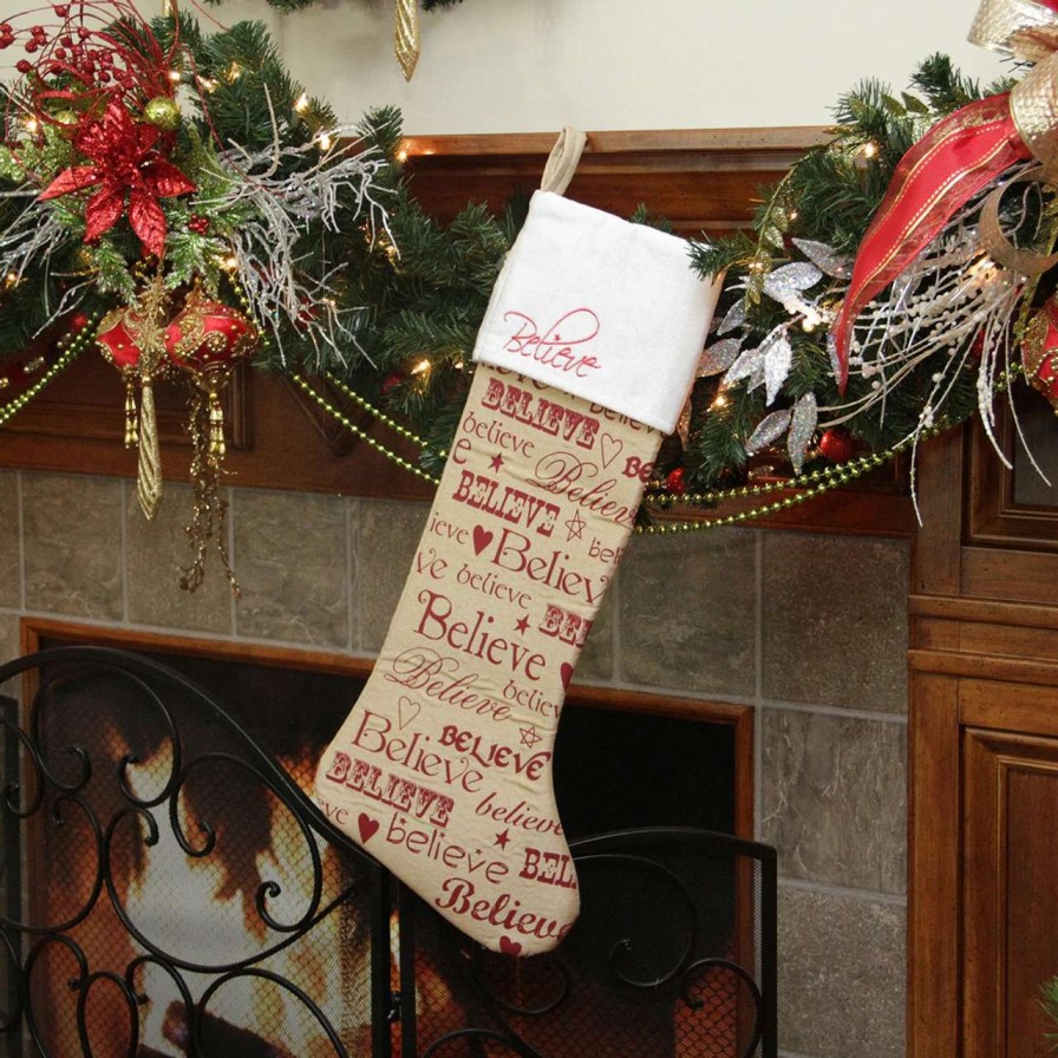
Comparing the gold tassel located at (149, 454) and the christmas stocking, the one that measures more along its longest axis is the christmas stocking.
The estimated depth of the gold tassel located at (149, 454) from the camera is 1.61 m.
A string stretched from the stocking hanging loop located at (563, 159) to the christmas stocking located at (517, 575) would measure 0.28 m.
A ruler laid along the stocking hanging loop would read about 0.05 m.
